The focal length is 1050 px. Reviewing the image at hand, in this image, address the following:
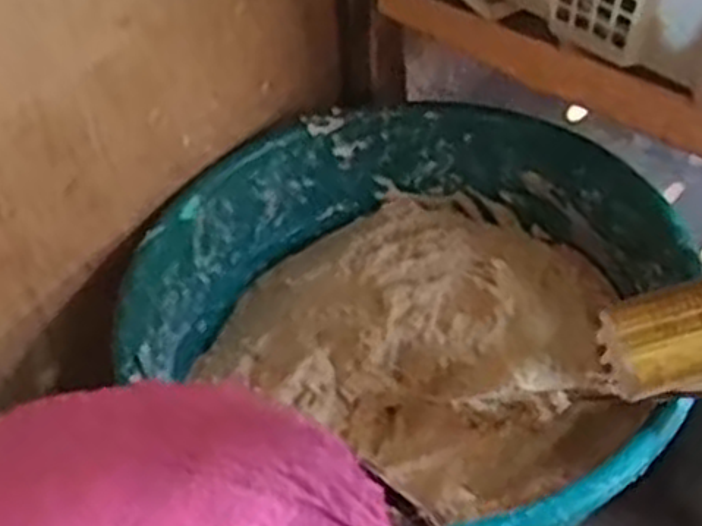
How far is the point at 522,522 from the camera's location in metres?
0.632

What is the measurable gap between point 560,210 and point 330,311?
228mm

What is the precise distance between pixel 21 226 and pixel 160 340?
13.8cm

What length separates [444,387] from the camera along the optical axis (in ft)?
2.689

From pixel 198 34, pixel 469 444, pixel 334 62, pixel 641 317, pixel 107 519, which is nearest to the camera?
pixel 641 317

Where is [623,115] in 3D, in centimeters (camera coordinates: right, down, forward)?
(21.3, -11.5, 80.9)

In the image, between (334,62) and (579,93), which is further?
(334,62)

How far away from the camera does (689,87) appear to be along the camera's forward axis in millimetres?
742

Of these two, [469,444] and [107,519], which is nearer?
[107,519]

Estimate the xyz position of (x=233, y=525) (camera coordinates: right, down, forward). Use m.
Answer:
(-0.060, 0.135, 0.537)

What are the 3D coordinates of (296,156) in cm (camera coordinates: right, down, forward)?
(-4.7, -9.4, 92.8)

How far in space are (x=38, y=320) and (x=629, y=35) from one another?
1.592 feet

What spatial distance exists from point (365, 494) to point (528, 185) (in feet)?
1.510

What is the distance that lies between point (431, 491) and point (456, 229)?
0.275 metres

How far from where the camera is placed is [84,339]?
0.854 m

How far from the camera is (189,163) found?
870 mm

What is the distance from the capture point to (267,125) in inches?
37.54

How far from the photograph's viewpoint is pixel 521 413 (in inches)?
29.20

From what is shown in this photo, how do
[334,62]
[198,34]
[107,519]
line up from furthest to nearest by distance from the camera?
[334,62], [198,34], [107,519]

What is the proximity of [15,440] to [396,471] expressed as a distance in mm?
284

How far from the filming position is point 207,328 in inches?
35.50

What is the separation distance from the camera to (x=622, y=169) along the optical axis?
0.849 m

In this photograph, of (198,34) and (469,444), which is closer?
(469,444)
